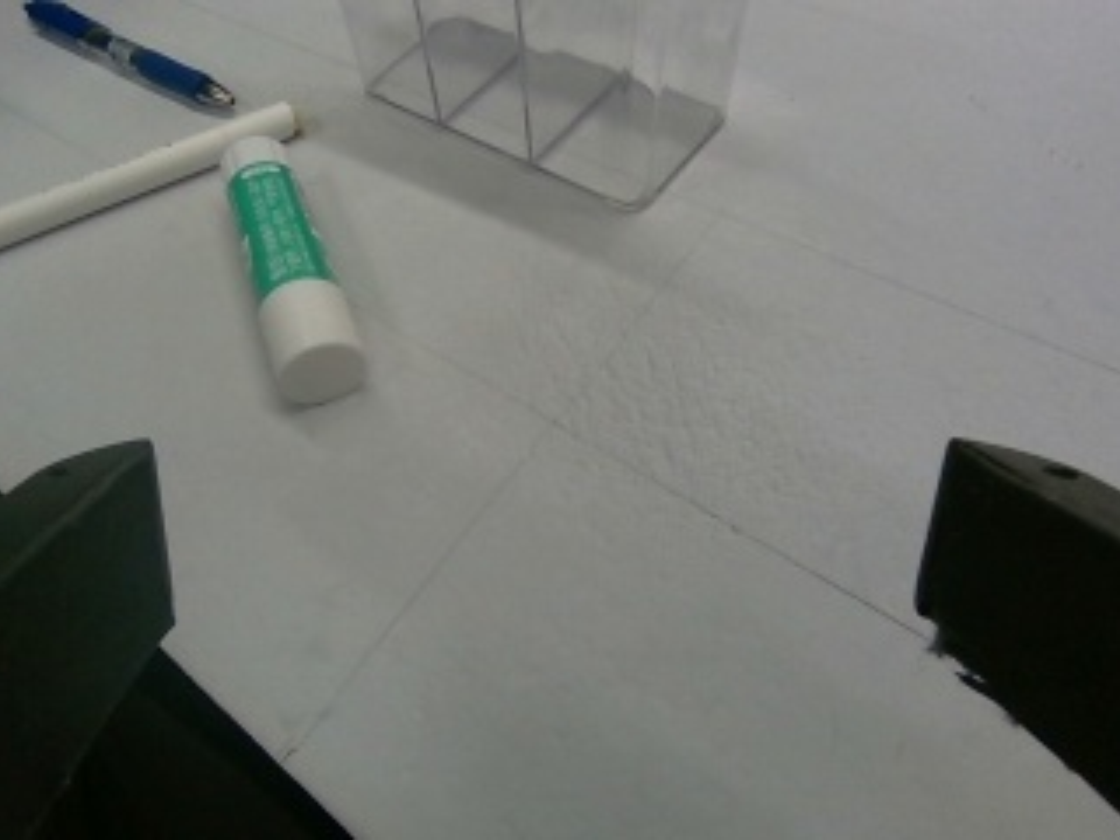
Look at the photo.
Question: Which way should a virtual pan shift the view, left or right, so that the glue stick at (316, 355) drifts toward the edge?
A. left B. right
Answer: B.

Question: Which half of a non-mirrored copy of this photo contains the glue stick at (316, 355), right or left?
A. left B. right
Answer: A.

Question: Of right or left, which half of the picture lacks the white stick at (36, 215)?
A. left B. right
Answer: B.

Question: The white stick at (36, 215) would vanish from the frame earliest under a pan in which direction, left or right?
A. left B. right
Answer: B.

